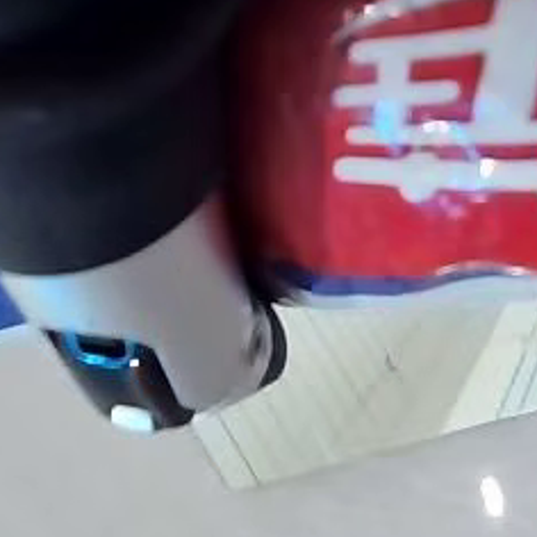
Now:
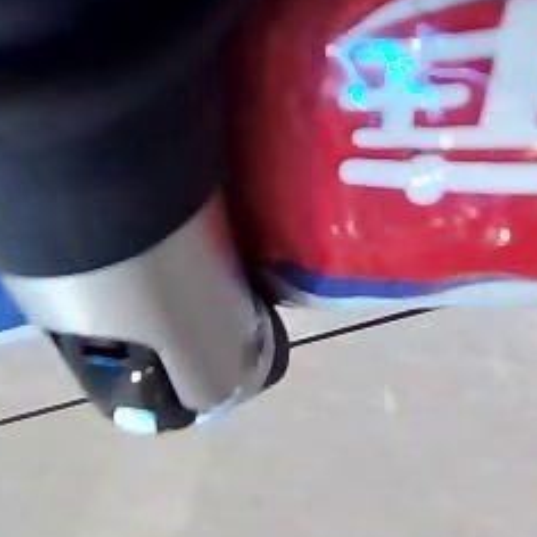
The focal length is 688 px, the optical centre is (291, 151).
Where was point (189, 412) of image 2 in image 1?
on the gripper
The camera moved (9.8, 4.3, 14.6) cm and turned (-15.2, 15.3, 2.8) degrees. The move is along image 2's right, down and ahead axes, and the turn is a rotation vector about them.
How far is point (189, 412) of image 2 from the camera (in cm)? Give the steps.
Match in image 1: it moves with the camera, so can't triangulate
Depth ≈ 9.4 cm
